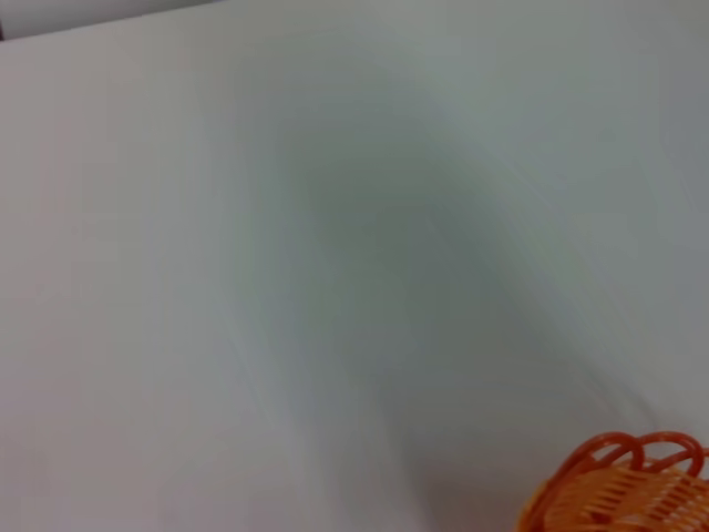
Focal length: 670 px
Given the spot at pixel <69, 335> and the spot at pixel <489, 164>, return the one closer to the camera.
the spot at pixel <69, 335>
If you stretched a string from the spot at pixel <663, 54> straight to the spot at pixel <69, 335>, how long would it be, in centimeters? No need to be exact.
roughly 37 cm
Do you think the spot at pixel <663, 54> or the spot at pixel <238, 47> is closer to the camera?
the spot at pixel <238, 47>
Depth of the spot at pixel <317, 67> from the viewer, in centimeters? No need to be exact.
roughly 35 cm
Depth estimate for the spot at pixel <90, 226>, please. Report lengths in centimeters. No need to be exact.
roughly 28 cm
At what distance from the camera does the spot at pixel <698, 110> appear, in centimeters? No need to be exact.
roughly 40 cm
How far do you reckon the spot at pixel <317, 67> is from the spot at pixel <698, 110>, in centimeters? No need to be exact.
roughly 23 cm
